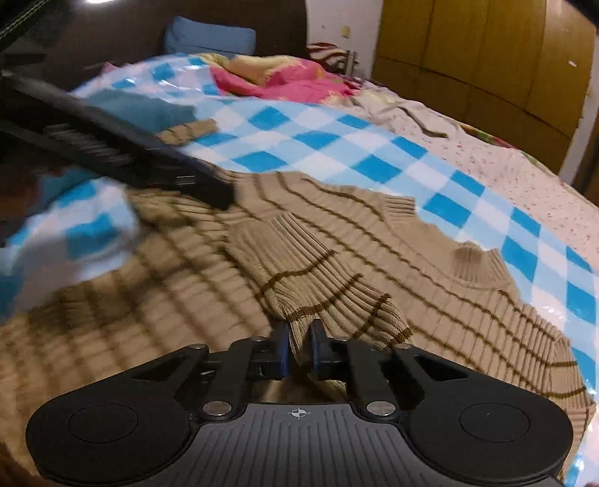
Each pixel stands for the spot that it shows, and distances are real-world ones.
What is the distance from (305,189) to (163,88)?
0.555 meters

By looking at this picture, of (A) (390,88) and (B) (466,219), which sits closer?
(B) (466,219)

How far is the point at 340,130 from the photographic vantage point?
421 millimetres

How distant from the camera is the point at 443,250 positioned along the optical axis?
0.789 ft

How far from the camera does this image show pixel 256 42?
3.104 feet

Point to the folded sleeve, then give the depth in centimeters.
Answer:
(318, 285), 16.5 centimeters

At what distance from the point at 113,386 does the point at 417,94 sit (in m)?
2.325

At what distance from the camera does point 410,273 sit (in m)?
0.213

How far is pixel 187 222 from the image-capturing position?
0.210m

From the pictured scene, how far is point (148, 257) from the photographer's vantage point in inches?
7.52

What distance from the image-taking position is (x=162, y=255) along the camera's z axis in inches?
7.47

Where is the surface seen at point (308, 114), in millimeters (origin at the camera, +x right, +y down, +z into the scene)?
(15, -258, 455)

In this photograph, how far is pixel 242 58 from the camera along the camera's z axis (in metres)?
0.649

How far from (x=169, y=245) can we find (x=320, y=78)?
838 mm

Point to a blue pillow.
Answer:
[210, 38]

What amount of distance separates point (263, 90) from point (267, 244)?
0.689 metres

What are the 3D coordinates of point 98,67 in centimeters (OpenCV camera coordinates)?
(-66.2, -62.5, 57.0)

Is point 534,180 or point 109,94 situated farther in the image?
point 534,180

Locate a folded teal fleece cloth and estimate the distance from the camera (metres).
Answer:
[142, 109], 0.331 metres

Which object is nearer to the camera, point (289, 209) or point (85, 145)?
point (85, 145)
